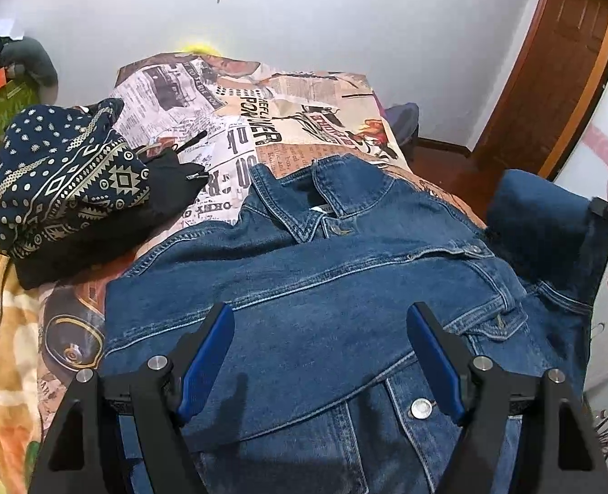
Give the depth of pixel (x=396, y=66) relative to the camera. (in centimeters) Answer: ~137.0 cm
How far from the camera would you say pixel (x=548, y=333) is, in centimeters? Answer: ~21.7 cm
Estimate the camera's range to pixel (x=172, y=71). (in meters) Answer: ~0.525 m
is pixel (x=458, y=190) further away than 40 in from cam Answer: yes
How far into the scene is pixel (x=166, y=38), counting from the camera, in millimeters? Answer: ~964 mm
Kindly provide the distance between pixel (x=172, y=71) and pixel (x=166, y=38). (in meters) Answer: ~0.829 m
